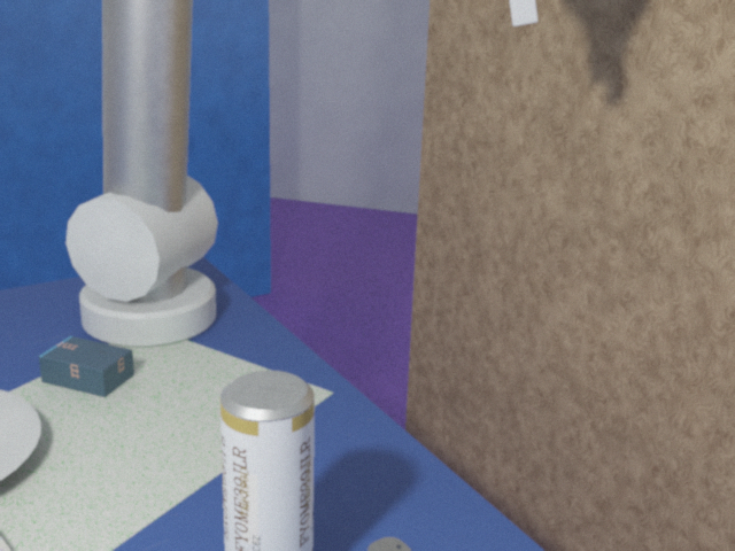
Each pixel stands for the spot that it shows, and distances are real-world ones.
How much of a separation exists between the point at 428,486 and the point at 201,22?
1.810 m

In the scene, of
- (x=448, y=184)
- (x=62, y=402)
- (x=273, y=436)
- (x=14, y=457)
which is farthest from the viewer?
(x=448, y=184)

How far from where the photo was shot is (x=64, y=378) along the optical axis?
0.768 m

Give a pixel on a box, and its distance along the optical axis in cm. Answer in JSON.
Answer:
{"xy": [86, 366], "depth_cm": 75.5}

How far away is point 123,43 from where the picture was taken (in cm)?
76.0

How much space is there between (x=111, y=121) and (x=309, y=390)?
38.9 cm

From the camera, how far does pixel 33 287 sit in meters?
0.967

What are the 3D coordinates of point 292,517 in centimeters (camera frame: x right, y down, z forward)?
(-4.3, 13.8, 52.3)

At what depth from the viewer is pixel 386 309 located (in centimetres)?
254.4

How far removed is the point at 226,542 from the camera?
21.30 inches

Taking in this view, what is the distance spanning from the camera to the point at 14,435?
68.2 centimetres

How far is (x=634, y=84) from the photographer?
0.869 meters

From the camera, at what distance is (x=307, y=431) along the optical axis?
1.677 ft

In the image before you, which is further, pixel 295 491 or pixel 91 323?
pixel 91 323

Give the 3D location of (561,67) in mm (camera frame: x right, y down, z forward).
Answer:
(201, -217, 949)

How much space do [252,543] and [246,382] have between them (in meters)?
0.093

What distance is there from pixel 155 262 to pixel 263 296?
1.793 metres

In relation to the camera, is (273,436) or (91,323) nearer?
(273,436)
